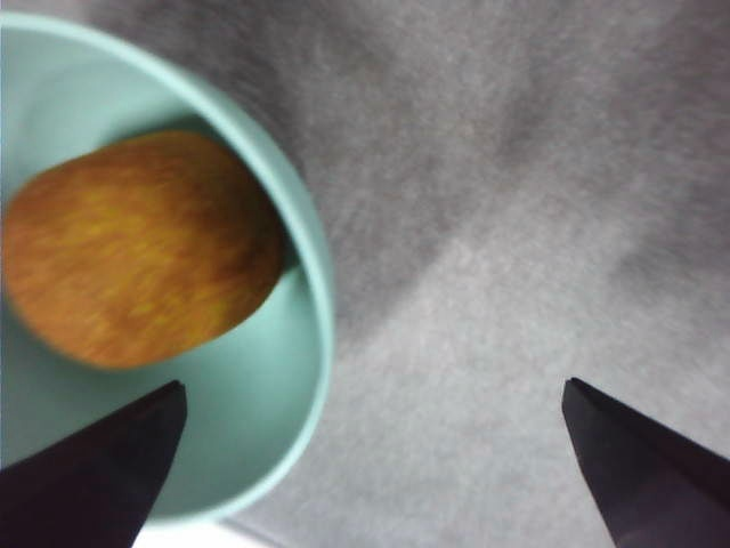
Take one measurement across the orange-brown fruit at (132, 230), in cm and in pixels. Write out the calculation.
Physical size ≈ 5.3 cm
Edges: (100, 149), (182, 352)
Size in the image = √((182 − 100)² + (352 − 149)²) = 219 px
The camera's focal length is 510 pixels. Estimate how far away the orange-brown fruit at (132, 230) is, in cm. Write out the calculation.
Depth = focal length × physical size / size in the image = 510 × 5.3 / 219 = 12.3 cm
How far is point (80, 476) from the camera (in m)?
0.086
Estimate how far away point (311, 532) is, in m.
0.204
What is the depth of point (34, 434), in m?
0.146
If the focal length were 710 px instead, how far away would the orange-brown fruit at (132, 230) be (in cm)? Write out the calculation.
Depth = focal length × physical size / size in the image = 710 × 5.3 / 219 = 17.2 cm
